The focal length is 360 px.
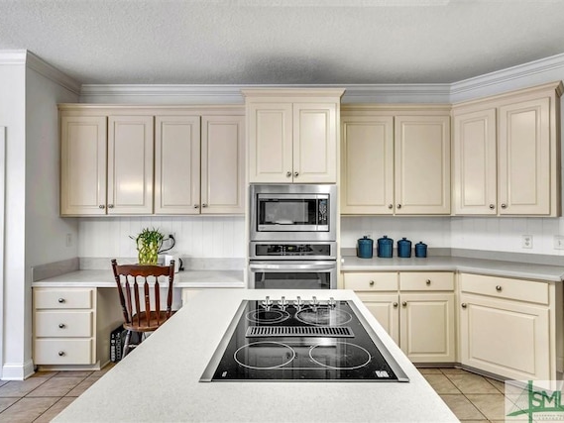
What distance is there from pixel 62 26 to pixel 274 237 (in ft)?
6.86

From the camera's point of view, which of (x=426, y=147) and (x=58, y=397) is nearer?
(x=58, y=397)

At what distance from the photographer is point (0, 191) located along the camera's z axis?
2903mm

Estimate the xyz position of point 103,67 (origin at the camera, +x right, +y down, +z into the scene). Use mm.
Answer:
(-1548, -1248, 3176)

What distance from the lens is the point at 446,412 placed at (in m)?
0.75

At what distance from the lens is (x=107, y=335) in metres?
3.21

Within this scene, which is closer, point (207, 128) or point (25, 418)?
point (25, 418)

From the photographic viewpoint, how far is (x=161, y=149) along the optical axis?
130 inches

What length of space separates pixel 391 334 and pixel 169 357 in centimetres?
233

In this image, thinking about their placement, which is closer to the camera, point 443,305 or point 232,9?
point 232,9

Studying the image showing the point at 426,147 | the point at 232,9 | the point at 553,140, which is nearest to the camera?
the point at 232,9

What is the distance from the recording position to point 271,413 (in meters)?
0.75

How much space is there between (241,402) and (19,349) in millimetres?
2972

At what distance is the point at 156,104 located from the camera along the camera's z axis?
3.32 m

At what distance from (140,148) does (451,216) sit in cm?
294

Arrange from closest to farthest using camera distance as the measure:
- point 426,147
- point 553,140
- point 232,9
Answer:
point 232,9 < point 553,140 < point 426,147

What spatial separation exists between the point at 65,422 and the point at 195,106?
2.90m

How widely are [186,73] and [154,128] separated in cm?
57

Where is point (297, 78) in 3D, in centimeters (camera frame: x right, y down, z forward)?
(15, -123, 336)

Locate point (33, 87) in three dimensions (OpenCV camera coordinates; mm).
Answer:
(-2042, -1018, 3016)

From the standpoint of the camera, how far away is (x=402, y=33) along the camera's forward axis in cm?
252

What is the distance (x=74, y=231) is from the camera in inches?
139

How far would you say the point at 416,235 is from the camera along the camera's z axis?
3549 millimetres
